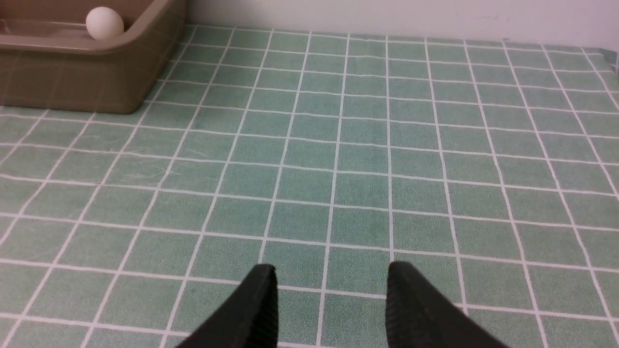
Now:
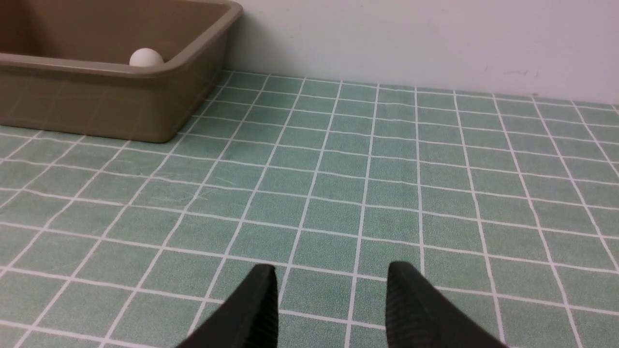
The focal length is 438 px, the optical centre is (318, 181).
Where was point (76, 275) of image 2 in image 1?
[58, 262]
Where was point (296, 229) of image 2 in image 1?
[270, 201]
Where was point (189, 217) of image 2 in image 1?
[164, 194]
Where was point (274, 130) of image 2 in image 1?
[244, 93]
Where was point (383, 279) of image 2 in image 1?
[354, 247]
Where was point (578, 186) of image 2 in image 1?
[542, 139]
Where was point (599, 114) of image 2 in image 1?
[568, 58]
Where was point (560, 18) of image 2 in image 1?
out of view
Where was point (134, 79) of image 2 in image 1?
[92, 55]
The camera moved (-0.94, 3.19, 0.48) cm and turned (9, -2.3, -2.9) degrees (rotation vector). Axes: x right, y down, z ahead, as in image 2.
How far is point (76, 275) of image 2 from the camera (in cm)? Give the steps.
Same point in image 1: (58, 262)
Lens distortion: small
With the camera's turn undone = (58, 262) rotated by (-9, 2.3, 2.9) degrees = (66, 320)
Disparity in y = 320 − 275 = 45 px
Pixels from centre = 320 − 181 = 139 px
Depth = (focal length × move down − pixels from centre × move ahead) / disparity = (438 × 3.19 − 139 × 0.48) / 45 = (1397.22 − 66.72) / 45 = 1330.5 / 45 = 29.6 cm
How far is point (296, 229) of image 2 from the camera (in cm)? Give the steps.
Same point in image 1: (270, 201)
Lens distortion: small
With the camera's turn undone = (270, 201) rotated by (-9, 2.3, 2.9) degrees = (284, 269)
Disparity in y = 269 − 229 = 40 px
Pixels from centre = 269 − 181 = 88 px
Depth = (focal length × move down − pixels from centre × move ahead) / disparity = (438 × 3.19 − 88 × 0.48) / 40 = (1397.22 − 42.24) / 40 = 1354.98 / 40 = 33.9 cm
